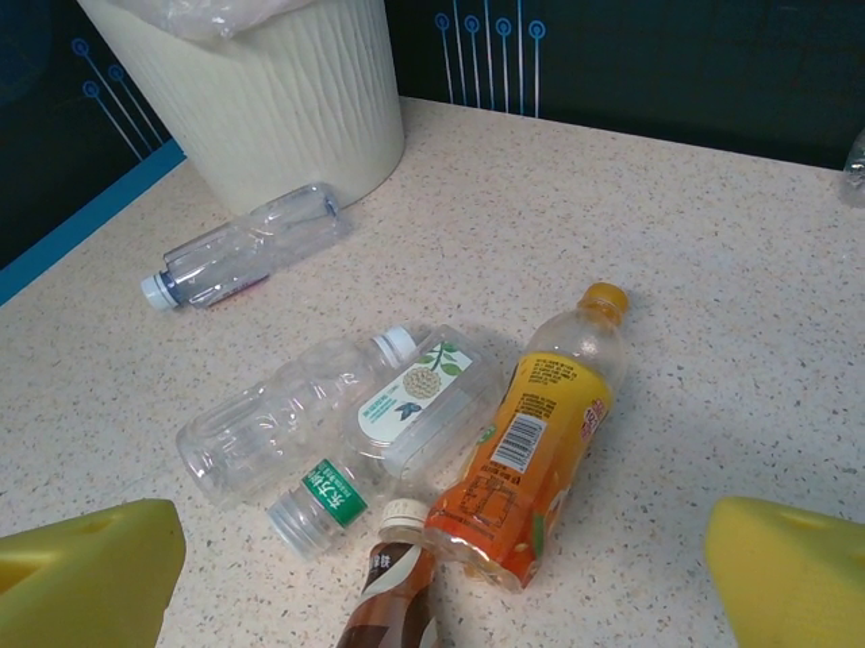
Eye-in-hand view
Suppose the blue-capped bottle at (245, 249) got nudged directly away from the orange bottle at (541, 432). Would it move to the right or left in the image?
Left.
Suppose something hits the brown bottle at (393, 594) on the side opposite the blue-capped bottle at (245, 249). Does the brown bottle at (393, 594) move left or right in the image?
Left.
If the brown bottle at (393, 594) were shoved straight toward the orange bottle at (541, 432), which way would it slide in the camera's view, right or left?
Right.
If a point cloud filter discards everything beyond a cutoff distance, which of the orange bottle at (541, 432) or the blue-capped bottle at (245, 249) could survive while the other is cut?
The orange bottle.
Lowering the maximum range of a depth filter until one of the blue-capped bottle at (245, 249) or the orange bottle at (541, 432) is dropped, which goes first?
The blue-capped bottle.
